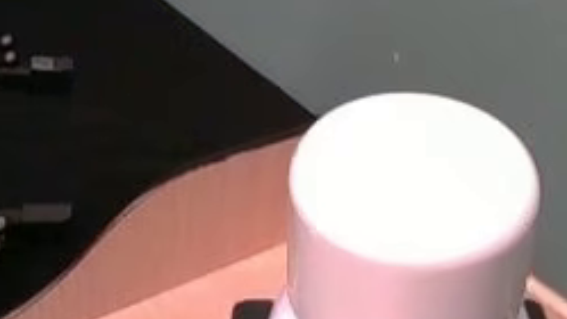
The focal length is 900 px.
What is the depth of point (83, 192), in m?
0.561
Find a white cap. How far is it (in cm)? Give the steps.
Pixel: (415, 190)
Endpoints: (290, 235), (531, 235)
Size in the image = 531 − 290 = 241 px
Actual size ≈ 3.2 cm
Distance from the camera = focal length × actual size / size in the image = 900 × 3.2 / 241 = 12.0 cm
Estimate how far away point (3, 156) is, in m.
0.587
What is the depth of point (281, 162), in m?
0.376
